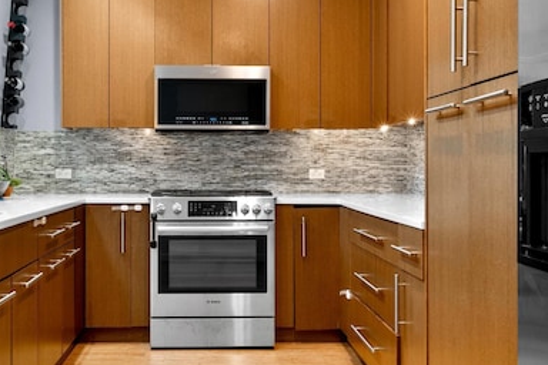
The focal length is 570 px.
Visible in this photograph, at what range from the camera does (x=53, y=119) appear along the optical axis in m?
3.94

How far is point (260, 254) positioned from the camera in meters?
3.53

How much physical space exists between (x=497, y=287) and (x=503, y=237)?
0.15m

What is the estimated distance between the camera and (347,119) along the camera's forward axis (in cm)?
392

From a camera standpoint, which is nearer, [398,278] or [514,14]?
[514,14]

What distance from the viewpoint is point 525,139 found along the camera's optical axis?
141 centimetres

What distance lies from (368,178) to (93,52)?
2.15 metres

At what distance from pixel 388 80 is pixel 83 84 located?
6.48ft

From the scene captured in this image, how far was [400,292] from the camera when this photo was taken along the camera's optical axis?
2.47 m

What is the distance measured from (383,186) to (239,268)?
4.48 ft

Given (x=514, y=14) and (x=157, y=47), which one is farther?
(x=157, y=47)

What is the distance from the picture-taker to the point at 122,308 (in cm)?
351

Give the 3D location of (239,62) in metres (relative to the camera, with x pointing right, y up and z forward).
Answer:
(-0.24, 0.81, 3.82)

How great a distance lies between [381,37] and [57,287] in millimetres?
2487

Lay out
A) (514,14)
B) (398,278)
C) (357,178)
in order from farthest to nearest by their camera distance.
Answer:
1. (357,178)
2. (398,278)
3. (514,14)

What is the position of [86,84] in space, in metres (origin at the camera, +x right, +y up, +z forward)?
(-1.26, 0.66, 3.68)

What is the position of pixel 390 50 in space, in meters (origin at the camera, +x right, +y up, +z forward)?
(0.70, 0.81, 3.58)

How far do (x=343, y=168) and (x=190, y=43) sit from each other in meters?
1.43

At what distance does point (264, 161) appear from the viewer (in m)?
4.18

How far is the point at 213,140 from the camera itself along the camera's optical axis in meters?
4.12

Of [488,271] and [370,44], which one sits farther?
[370,44]

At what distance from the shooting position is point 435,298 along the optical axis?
2.09m

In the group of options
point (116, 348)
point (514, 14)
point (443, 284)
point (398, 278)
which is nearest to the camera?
point (514, 14)
